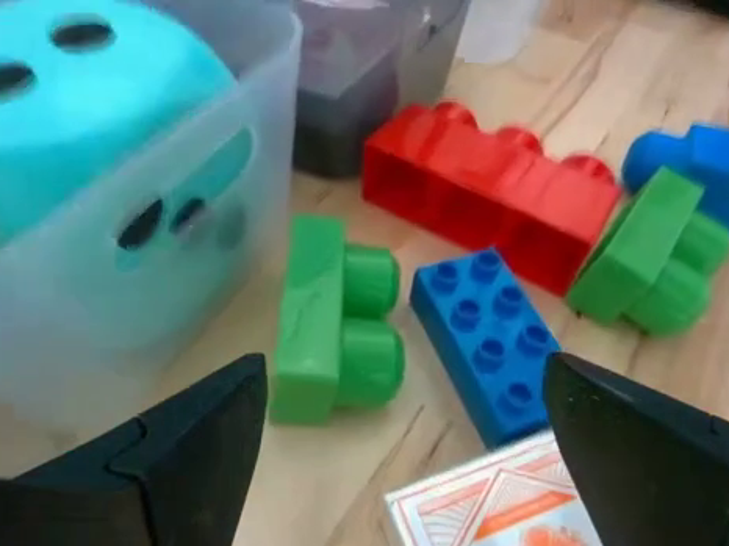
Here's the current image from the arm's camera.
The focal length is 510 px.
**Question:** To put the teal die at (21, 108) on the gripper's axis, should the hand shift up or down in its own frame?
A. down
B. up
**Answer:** B

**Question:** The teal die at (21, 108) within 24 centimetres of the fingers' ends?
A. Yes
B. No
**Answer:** A

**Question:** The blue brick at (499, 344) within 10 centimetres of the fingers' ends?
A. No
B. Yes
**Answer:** B

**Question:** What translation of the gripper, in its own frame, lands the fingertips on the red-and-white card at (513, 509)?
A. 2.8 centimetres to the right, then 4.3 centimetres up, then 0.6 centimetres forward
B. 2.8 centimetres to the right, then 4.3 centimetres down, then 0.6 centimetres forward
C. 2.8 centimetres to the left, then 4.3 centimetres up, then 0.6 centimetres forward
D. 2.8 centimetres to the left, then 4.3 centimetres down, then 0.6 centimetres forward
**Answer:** B

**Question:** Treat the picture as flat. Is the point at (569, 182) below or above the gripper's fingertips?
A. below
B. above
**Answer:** B

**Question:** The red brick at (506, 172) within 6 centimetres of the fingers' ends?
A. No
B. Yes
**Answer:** A

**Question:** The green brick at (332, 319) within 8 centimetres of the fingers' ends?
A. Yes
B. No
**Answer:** A

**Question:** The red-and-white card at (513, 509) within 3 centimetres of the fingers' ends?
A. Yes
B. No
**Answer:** B

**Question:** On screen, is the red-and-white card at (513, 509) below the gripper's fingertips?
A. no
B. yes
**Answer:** B

